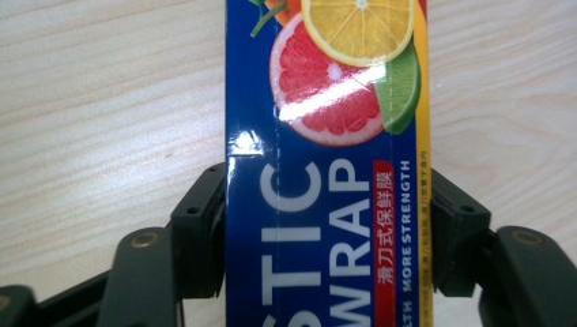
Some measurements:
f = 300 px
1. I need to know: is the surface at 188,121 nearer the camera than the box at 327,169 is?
No
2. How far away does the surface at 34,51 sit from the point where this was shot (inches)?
4.4 in
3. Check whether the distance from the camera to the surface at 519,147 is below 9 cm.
No
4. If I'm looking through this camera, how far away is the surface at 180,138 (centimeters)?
11.7 cm
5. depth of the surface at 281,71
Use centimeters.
7.1 cm
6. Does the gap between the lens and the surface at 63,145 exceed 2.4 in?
Yes
